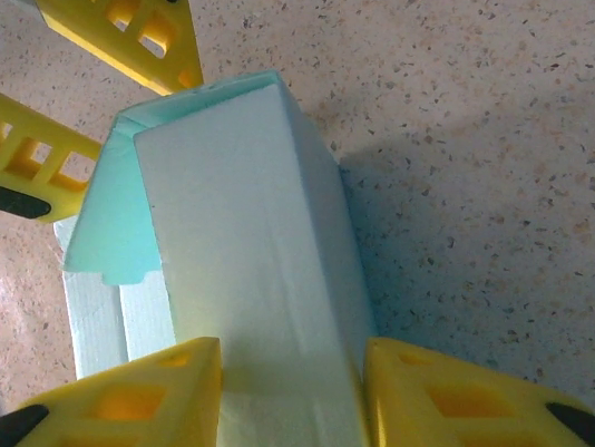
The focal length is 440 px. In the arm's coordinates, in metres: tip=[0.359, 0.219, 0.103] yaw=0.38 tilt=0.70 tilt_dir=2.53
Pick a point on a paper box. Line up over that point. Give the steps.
Paper box: pixel (252, 260)
Where the gripper would land: (293, 359)
Error right in the picture ≈ -0.007 m
Error up in the picture ≈ 0.021 m
Picture right, in the arm's axes = (cos(yaw), sin(yaw)) = (cos(0.38), sin(0.38)) = (0.929, 0.371)
Picture up, in the arm's axes = (-sin(yaw), cos(yaw)) = (-0.371, 0.929)
Move = error right · picture right + error up · picture up = -0.007 · (0.929, 0.371) + 0.021 · (-0.371, 0.929) = (-0.014, 0.017) m
Target = tip + move = (0.359, 0.219) + (-0.014, 0.017) = (0.345, 0.236) m
Distance to move = √((-0.014)² + 0.017²) = 0.022 m
Lined up already (within 0.02 m)? 0.022 ≥ 0.02, so no
